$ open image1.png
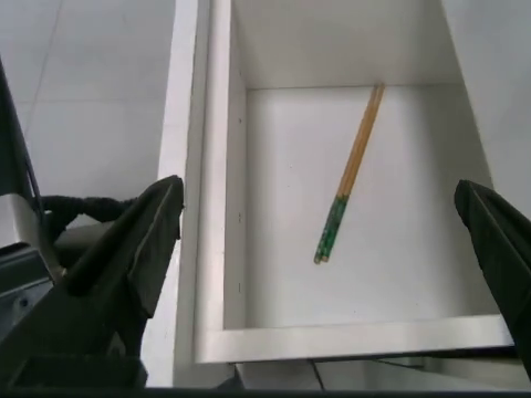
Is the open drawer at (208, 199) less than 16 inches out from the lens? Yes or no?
yes
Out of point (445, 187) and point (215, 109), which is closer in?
point (215, 109)
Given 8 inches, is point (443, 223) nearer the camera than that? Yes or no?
no
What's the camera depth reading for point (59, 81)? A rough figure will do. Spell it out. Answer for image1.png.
thirty-nine inches
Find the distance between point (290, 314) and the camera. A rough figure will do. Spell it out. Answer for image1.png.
fourteen inches
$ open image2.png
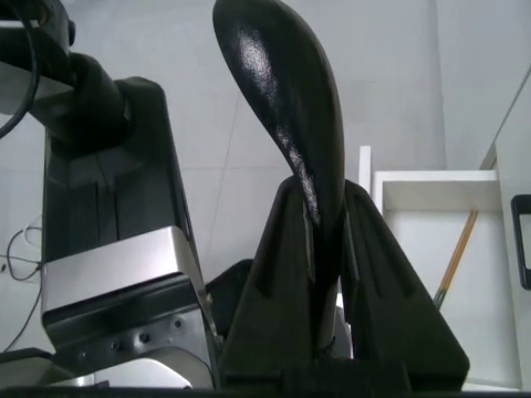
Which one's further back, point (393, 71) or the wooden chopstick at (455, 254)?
point (393, 71)
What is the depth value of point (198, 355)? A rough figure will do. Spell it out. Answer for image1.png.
nine inches
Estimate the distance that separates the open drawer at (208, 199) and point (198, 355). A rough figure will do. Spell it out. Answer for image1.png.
four inches
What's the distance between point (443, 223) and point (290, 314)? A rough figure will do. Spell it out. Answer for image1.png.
seven inches
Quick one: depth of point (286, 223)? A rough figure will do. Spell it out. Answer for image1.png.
fifteen inches
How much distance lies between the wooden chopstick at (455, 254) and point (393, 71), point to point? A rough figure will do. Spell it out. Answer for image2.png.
thirty inches
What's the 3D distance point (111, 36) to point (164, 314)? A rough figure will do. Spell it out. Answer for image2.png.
seventy-four inches
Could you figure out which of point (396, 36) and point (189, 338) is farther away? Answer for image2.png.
point (396, 36)
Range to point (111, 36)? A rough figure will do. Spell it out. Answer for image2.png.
seventy-two inches
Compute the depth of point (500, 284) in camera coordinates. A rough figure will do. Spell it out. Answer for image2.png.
twenty-two inches
